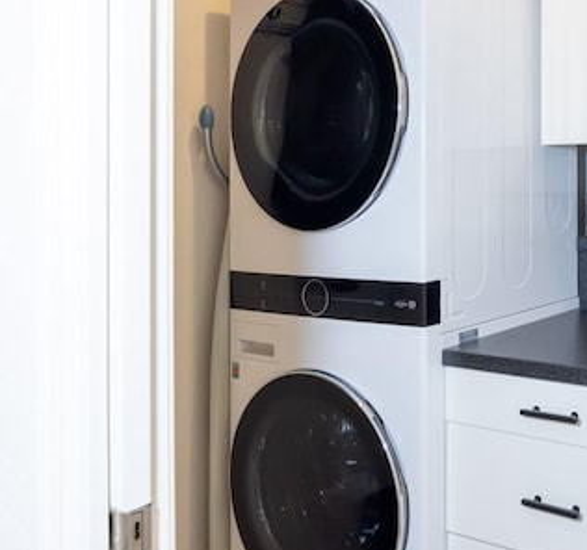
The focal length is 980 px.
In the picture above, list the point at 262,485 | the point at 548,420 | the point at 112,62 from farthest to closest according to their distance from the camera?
the point at 262,485, the point at 548,420, the point at 112,62

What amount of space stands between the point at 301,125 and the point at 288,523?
38.3 inches

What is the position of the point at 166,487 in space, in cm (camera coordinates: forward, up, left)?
(112, -24, 14)

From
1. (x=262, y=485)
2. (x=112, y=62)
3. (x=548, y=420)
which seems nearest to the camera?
(x=112, y=62)

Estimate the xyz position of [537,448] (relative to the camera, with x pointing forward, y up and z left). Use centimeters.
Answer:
(209, -37, -52)

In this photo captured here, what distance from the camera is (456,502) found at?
2.24m

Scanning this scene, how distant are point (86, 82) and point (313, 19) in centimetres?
138

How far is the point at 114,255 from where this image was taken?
1.04 metres

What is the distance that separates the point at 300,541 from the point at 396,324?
63 centimetres

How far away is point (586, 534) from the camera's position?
6.67ft

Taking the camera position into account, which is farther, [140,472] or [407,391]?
[407,391]

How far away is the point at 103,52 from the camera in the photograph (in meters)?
1.01

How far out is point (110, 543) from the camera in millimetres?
1062

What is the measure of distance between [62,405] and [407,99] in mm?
1308

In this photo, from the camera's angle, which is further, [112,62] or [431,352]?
[431,352]

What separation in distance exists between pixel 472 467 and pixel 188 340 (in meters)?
0.86

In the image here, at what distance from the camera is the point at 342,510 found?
7.60 feet

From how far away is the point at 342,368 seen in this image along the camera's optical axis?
2279 millimetres

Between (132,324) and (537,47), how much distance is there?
1784 millimetres

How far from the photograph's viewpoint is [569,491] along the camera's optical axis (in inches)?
80.7

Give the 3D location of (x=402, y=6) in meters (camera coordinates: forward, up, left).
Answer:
(2.12, 0.59, -0.24)

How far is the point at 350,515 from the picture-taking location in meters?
2.30

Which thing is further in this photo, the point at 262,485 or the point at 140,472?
the point at 262,485
